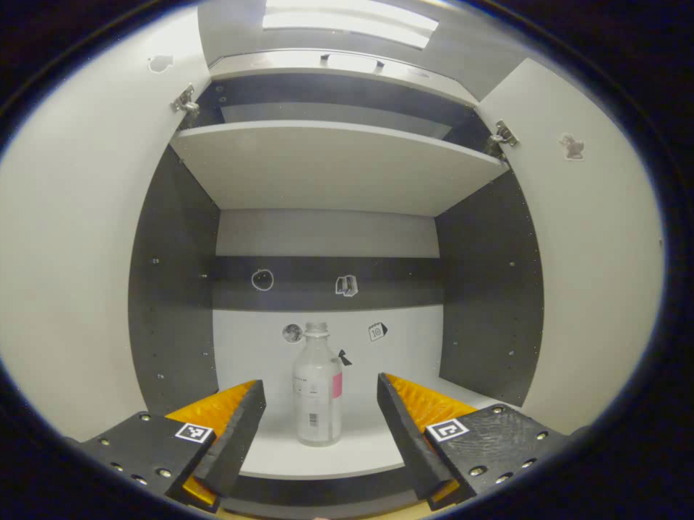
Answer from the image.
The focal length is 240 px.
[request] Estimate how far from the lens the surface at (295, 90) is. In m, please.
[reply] Approx. 0.304 m
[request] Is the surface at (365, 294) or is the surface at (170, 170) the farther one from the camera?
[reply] The surface at (365, 294)
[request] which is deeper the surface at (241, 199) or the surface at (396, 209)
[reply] The surface at (396, 209)
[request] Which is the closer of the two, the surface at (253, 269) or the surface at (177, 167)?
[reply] The surface at (177, 167)
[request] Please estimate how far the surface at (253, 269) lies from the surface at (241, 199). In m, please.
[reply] Approx. 0.162 m
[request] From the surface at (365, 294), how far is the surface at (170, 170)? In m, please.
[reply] Approx. 0.423 m
